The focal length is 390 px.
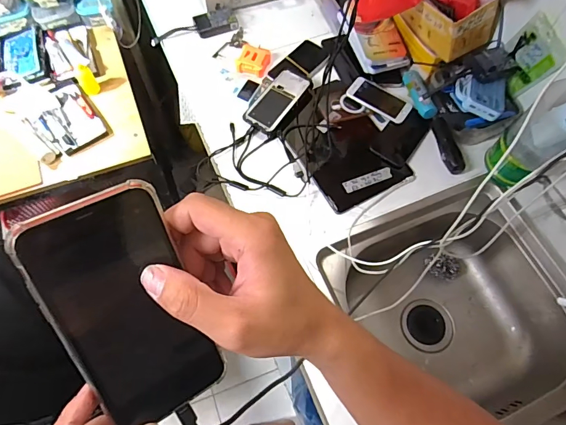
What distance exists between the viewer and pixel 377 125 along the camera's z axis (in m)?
0.799

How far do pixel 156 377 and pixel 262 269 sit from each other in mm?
102

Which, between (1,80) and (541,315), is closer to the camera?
(541,315)

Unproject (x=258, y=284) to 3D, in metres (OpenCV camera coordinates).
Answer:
(-0.015, 0.042, 0.232)

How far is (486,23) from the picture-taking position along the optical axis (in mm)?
680

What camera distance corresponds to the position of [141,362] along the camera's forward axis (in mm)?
249

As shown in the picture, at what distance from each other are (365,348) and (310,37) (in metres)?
0.802

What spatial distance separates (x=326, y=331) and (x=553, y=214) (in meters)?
0.658

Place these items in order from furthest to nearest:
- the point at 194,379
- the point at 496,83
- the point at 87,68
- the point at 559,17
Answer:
the point at 87,68 → the point at 496,83 → the point at 559,17 → the point at 194,379

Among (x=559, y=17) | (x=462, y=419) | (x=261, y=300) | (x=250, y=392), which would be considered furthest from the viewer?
(x=250, y=392)

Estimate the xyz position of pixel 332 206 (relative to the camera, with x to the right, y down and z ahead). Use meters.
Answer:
(0.091, -0.011, 0.725)

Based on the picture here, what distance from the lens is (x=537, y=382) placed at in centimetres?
68.7

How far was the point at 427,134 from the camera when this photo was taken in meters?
0.780

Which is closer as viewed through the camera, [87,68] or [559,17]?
[559,17]

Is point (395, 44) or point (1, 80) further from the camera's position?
point (1, 80)

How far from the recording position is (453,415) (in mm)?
300

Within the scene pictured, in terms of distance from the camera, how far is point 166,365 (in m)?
0.257

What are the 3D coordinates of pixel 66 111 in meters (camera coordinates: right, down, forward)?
(-0.495, -0.232, 0.897)

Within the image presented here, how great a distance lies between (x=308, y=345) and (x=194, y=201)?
114mm

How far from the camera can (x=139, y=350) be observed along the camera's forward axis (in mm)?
247

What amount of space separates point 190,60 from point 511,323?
866mm

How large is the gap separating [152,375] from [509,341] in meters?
0.735

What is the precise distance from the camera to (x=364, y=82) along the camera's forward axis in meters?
0.827
